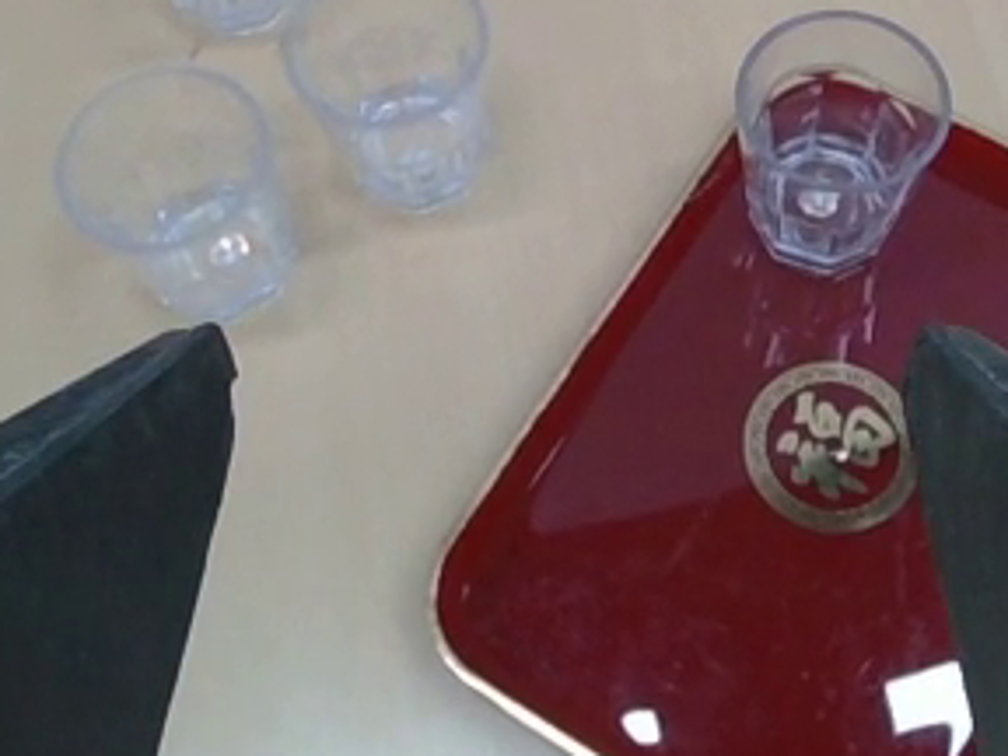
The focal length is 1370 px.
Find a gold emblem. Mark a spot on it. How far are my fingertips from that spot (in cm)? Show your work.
Where the fingertips would meet: at (568, 354), depth ≈ 14.9 cm
Gold emblem: at (827, 428), depth ≈ 42.9 cm
Ahead = object depth - fingertip depth = 42.9 - 14.9 = 28.0 cm
Right of the fingertips ≈ 7.0 cm
Down from the fingertips ≈ 5.4 cm
Distance = √(ahead² + right² + down²) = √(28.0² + 7.0² + 5.4²) = 29.4 cm
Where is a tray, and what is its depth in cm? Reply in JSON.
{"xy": [687, 586], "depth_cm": 40.5}
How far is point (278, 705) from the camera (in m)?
0.394
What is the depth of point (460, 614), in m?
0.396
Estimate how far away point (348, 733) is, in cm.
39.0
